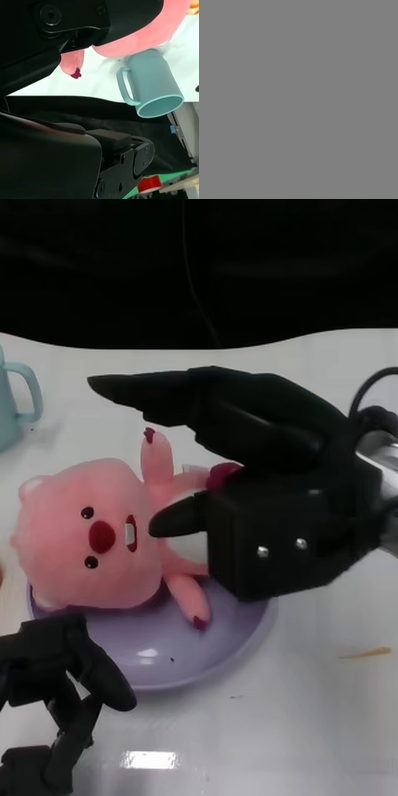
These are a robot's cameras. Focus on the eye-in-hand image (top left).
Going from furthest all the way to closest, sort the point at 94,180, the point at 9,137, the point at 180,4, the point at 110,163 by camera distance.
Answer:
the point at 180,4 > the point at 110,163 > the point at 94,180 > the point at 9,137

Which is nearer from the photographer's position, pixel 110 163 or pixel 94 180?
pixel 94 180

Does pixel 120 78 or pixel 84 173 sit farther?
pixel 120 78

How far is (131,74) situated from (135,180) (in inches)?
10.83

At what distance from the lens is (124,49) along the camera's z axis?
0.223m

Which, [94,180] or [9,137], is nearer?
[9,137]

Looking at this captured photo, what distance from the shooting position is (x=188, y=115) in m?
2.064

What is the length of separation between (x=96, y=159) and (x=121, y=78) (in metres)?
0.302

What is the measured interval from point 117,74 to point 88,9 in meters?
0.305

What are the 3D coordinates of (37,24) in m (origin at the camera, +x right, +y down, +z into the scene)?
(-0.020, -0.025, 0.082)

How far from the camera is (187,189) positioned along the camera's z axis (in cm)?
240.6

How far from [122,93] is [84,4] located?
0.294 meters

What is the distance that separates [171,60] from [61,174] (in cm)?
41.8

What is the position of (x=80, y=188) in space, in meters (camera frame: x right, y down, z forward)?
(-0.006, 0.030, 0.088)

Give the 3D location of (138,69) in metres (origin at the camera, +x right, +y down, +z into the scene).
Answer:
(0.063, -0.048, 0.402)

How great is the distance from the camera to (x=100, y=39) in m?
0.105

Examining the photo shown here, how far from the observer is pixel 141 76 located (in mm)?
395

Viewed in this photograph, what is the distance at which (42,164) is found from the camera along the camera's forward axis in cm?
7.6

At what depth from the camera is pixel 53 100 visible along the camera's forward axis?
2.575 ft

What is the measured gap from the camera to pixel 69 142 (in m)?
0.084

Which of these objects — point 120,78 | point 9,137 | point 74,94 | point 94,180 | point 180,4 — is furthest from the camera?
point 74,94

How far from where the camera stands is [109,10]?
0.319ft

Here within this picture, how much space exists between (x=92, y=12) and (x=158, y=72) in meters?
0.315
